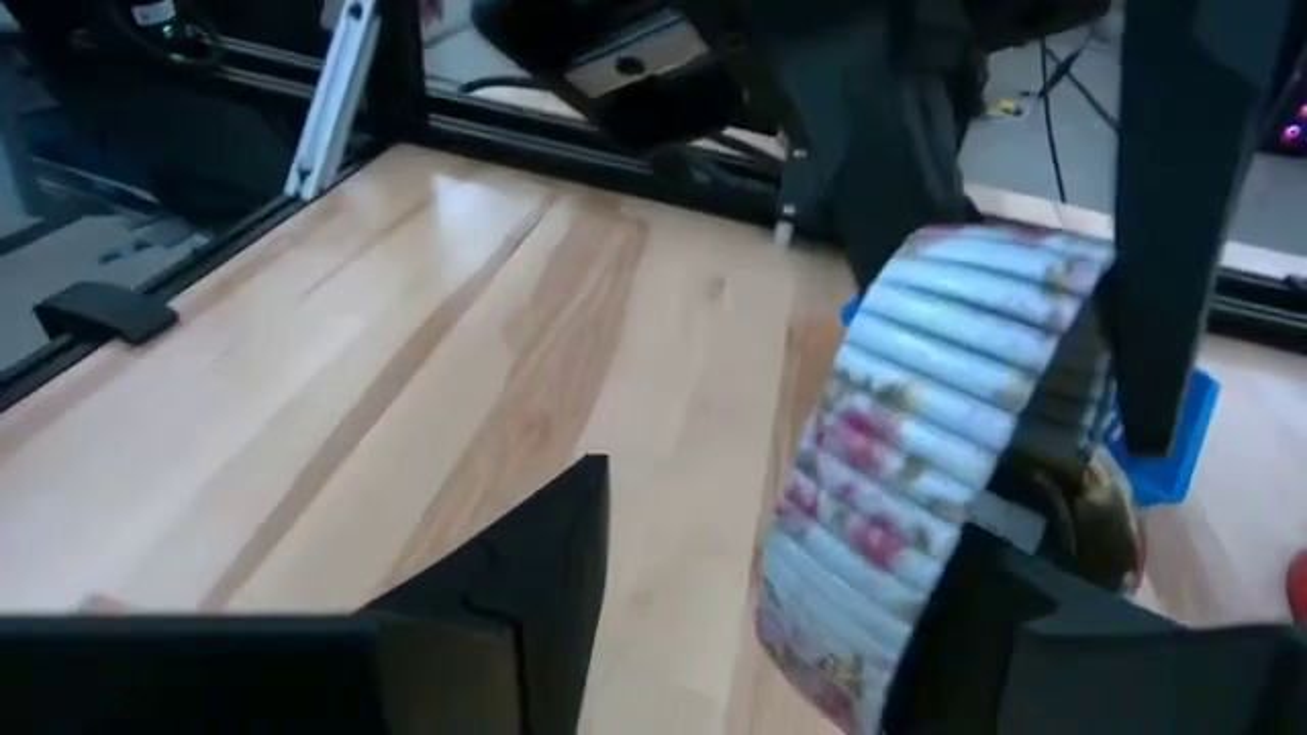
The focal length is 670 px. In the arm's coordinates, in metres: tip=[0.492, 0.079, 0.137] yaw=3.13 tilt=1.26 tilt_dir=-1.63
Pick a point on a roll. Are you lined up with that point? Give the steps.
Roll: pixel (922, 450)
Where the gripper would land, going straight down: below the picture
Gap right in the picture ≈ 0.014 m
Gap up in the picture ≈ -0.023 m, ignoring height (the point only appears above the landing spot because of the viewpoint)
Picture right, in the arm's axes = (cos(yaw), sin(yaw)) = (cos(3.13), sin(3.13)) = (-1.000, 0.012)
Picture up, in the arm's axes = (-sin(yaw), cos(yaw)) = (-0.012, -1.000)
Move = gap right × picture right + gap up × picture up = 0.014 × (-1.000, 0.012) + (-0.023) × (-0.012, -1.000) = (-0.014, 0.023) m
Goal = tip + move = (0.492, 0.079) + (-0.014, 0.023) = (0.478, 0.102) m
Distance to move = √((-0.014)² + 0.023²) = 0.027 m
Lined up (within 0.02 m)? 0.027 ≥ 0.02, so no
